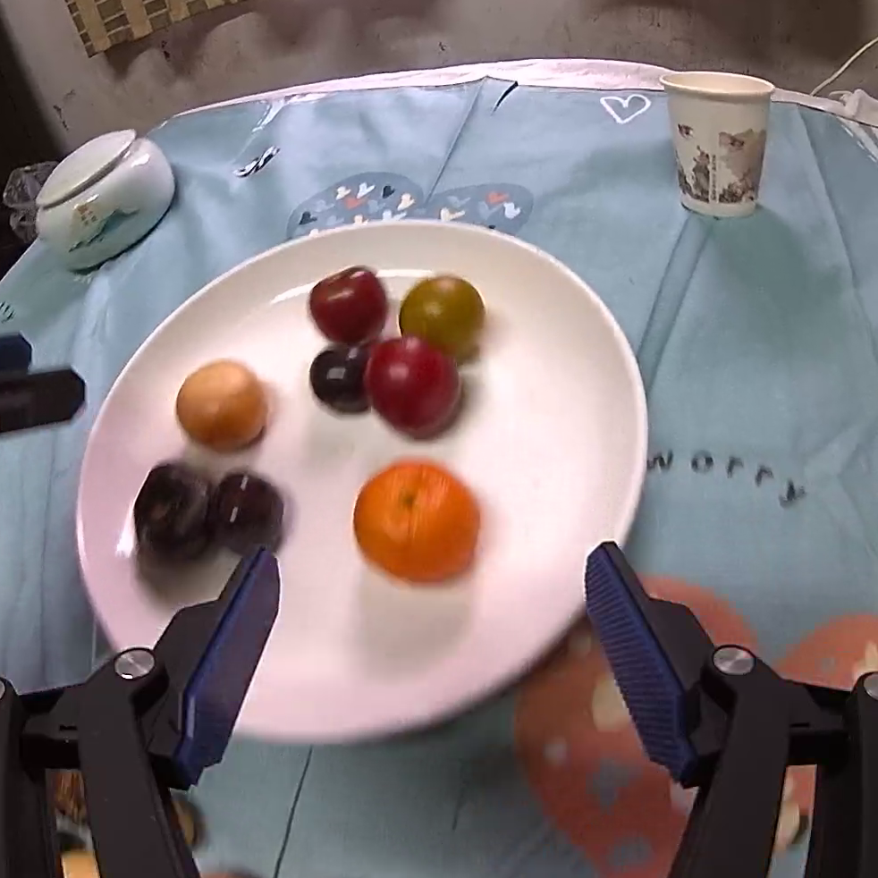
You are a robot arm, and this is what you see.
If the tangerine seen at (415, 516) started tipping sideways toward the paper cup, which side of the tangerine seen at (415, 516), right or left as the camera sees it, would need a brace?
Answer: right
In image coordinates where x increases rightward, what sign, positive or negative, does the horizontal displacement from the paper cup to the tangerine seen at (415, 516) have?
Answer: negative
